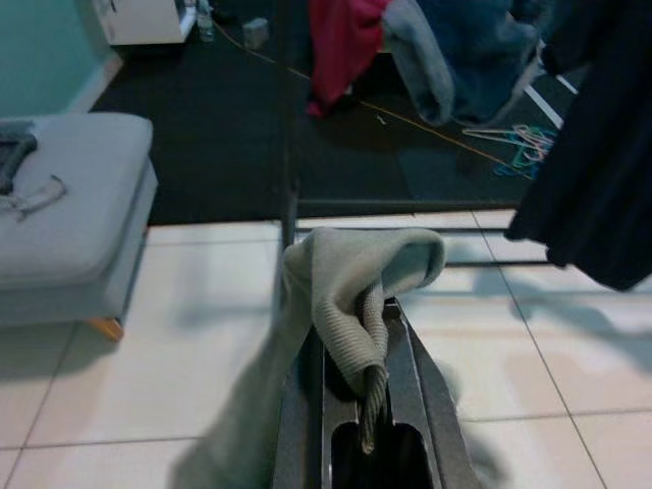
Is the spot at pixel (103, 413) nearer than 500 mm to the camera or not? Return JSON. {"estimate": false}
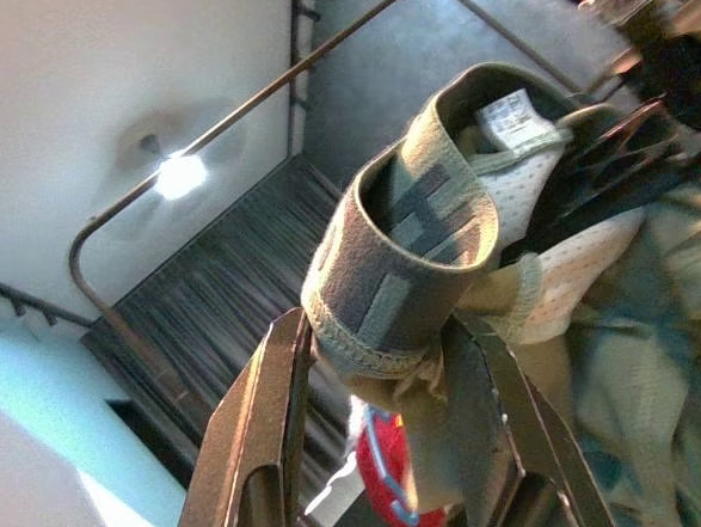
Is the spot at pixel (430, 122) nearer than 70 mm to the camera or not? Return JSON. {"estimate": false}
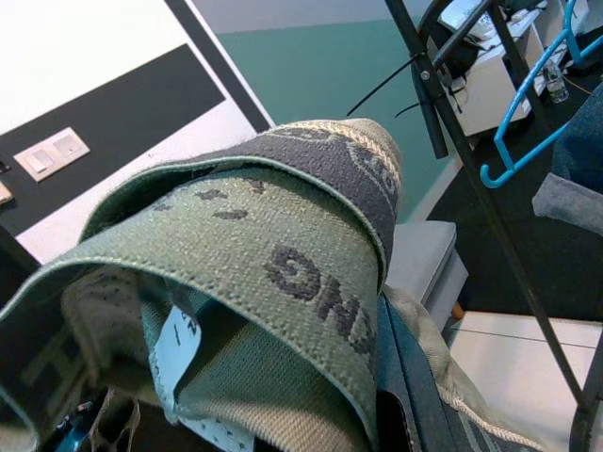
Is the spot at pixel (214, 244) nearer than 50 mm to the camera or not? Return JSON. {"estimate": false}
